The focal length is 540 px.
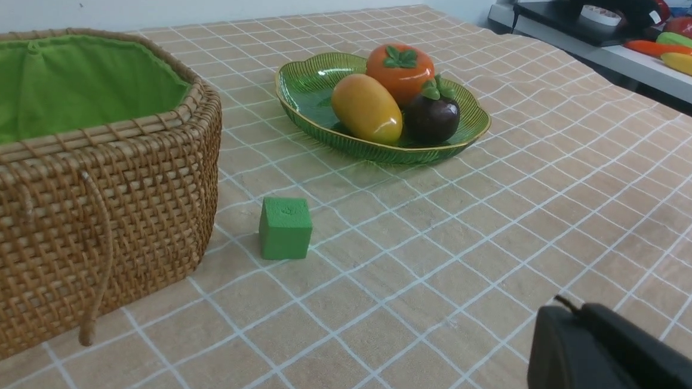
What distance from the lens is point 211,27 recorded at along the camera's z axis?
2.692ft

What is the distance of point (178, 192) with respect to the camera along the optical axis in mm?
340

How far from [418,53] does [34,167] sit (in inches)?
19.44

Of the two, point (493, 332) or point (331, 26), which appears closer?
point (493, 332)

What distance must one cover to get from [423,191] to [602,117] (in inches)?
15.79

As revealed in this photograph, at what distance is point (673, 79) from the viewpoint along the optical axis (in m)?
1.08

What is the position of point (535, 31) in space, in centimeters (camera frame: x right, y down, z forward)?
(44.3, -38.1, 126.4)

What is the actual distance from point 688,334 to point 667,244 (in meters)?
0.13

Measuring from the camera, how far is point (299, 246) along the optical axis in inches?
16.34

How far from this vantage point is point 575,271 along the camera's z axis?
0.47m

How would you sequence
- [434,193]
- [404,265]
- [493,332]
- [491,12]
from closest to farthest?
[493,332] < [404,265] < [434,193] < [491,12]

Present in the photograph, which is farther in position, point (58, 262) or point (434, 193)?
point (434, 193)

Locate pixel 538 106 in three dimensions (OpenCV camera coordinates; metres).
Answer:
(0.278, -0.127, 0.776)

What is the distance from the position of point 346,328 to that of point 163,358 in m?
0.12

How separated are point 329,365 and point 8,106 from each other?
0.961 ft

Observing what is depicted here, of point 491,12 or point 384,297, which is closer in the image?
point 384,297

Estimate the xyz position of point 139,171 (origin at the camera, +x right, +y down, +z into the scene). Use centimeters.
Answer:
(-11.8, -1.3, 31.4)

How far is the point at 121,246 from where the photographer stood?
1.086 feet

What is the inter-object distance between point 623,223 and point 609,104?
34.9 cm

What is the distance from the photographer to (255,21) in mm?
875

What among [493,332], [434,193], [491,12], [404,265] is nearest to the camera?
[493,332]

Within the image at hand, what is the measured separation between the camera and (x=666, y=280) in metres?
0.48

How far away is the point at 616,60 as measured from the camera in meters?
1.16
